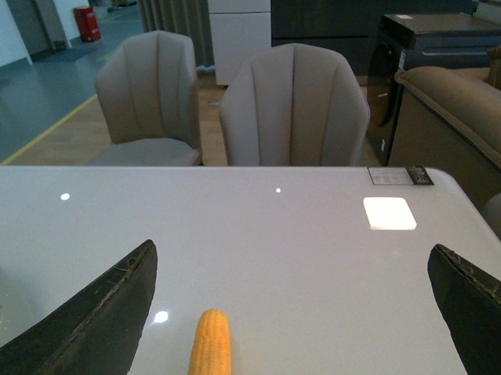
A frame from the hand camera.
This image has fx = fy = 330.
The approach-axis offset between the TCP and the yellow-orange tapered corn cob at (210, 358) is 13 centimeters.
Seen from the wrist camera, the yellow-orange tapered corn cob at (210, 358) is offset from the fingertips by 7 centimeters left.
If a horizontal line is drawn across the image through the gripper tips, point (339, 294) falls below it.
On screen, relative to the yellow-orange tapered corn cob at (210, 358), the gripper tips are higher.
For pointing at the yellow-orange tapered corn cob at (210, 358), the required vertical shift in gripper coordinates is down.
